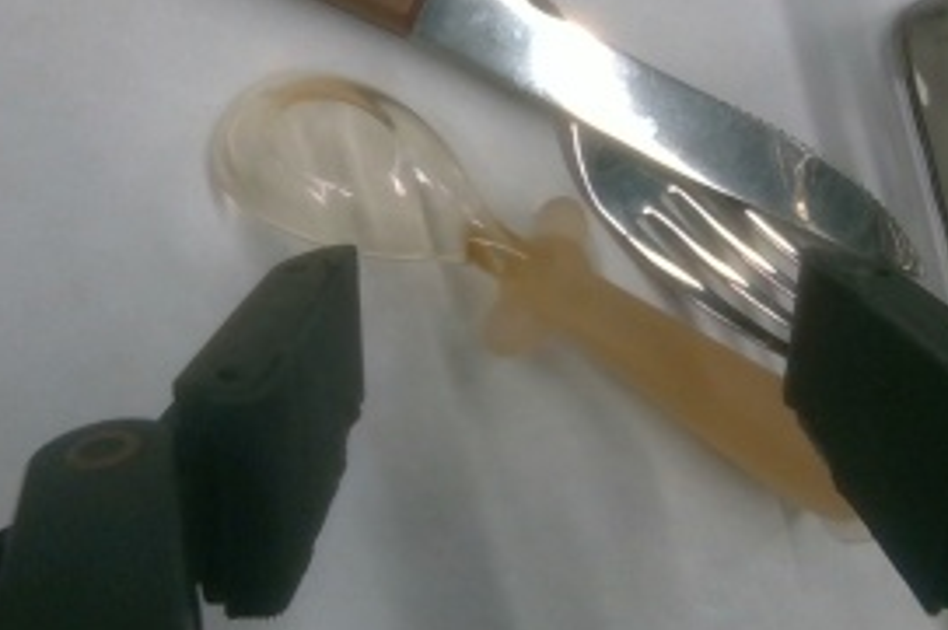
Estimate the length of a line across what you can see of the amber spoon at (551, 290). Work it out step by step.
True size ≈ 2.5 cm
Edge pixels: (517, 352), (587, 226)
Size in the image = √((587 − 517)² + (352 − 226)²) = 144 px
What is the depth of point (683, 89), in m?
0.13
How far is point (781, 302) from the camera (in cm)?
14.5
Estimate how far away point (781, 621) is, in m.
0.14
